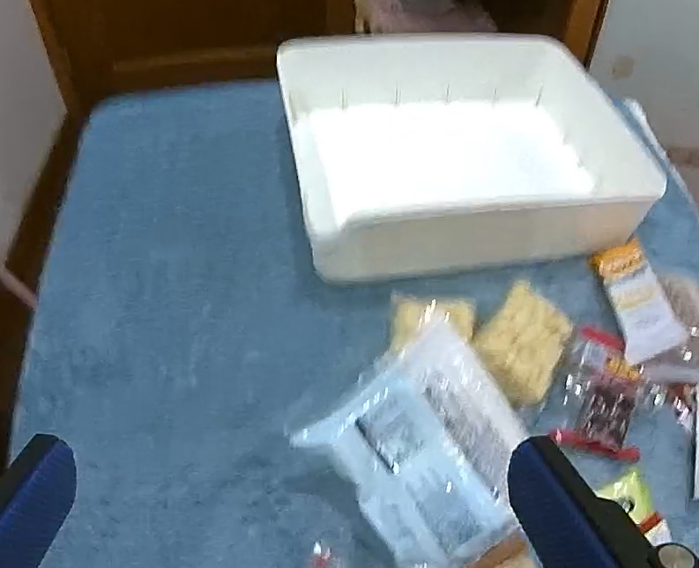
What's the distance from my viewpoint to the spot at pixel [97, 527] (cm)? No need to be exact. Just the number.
31
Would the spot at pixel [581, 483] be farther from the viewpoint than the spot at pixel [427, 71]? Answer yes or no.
no
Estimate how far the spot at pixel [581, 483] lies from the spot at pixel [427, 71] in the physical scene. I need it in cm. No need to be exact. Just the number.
53
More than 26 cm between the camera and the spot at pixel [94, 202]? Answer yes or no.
yes
